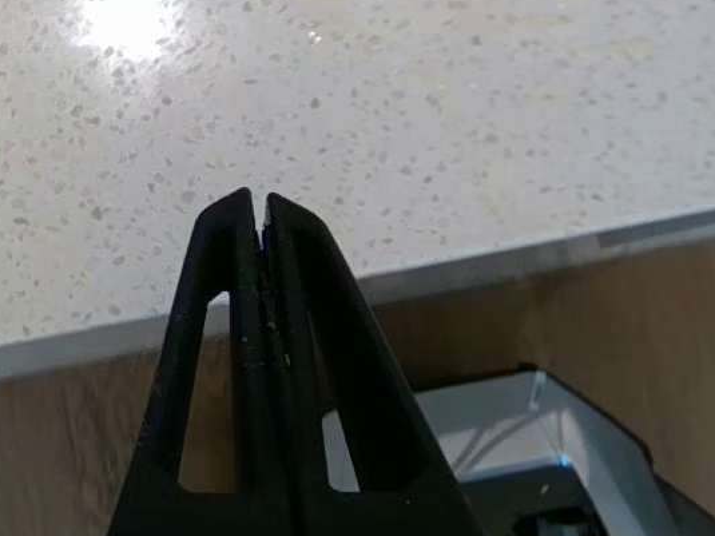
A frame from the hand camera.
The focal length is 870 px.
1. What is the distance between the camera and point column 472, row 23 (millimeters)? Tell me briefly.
Looks like 327 mm.
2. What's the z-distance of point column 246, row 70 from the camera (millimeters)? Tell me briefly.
Looks like 305 mm.
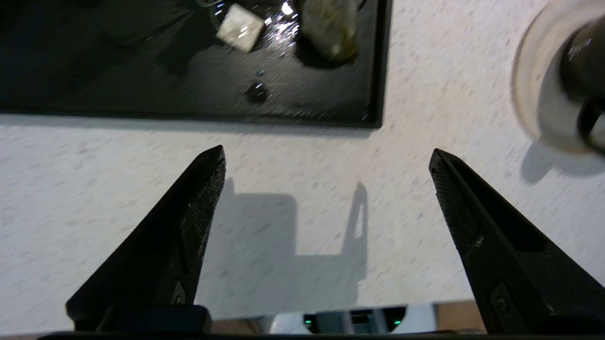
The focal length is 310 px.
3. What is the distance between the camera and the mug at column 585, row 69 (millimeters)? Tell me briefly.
Looks like 195 mm.
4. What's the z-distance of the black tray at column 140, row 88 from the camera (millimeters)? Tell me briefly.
Looks like 194 mm.
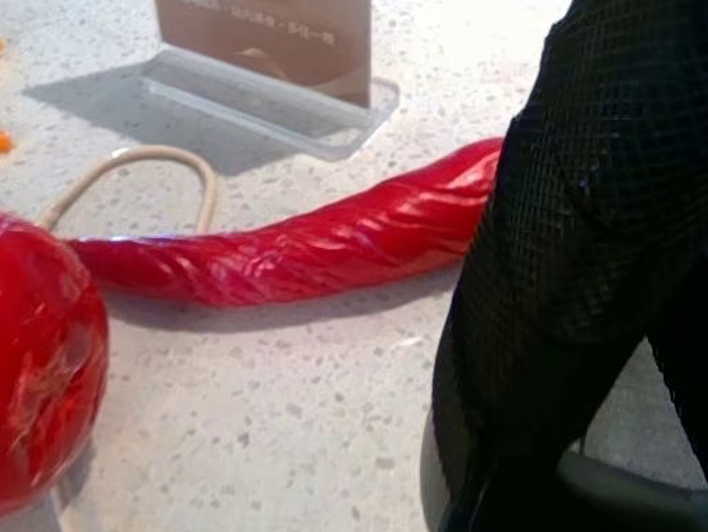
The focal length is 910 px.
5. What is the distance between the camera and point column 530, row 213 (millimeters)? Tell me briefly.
Looks like 102 mm.
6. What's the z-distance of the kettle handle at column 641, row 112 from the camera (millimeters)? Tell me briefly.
Looks like 91 mm.
